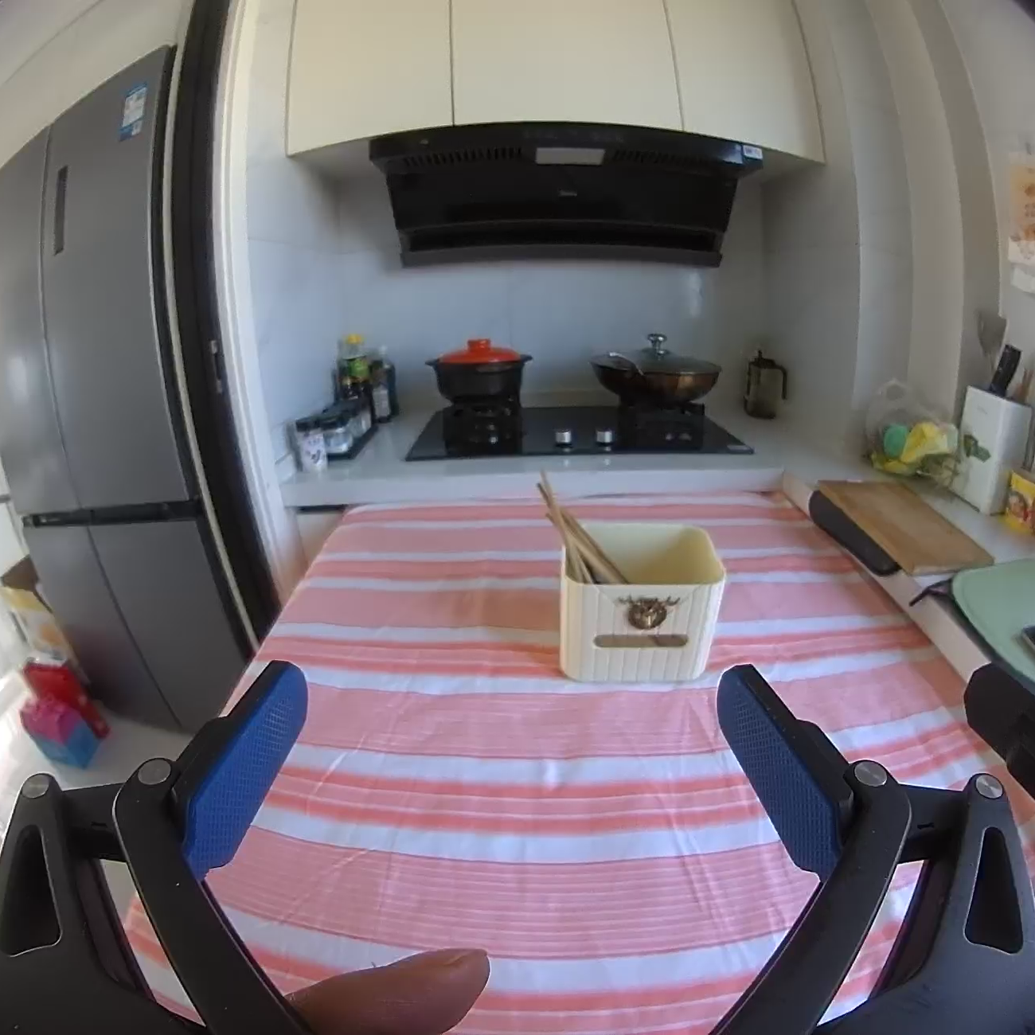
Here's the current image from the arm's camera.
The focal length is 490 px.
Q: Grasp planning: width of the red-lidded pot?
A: 201 millimetres
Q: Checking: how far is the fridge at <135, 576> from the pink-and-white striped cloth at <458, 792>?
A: 1070 millimetres
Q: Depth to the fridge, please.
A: 967 millimetres
